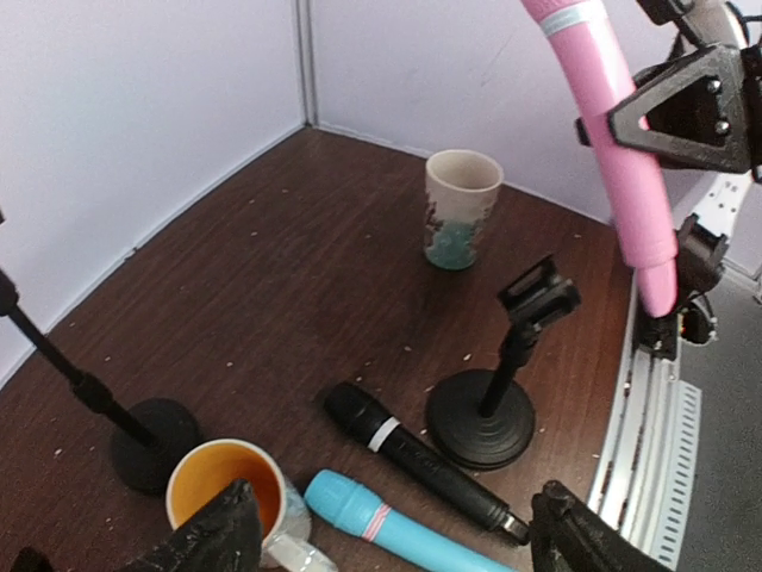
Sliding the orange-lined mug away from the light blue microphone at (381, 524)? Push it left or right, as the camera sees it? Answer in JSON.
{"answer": "left"}
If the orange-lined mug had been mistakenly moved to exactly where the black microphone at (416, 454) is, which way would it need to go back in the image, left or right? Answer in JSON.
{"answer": "left"}
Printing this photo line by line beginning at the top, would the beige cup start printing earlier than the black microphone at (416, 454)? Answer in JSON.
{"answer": "yes"}
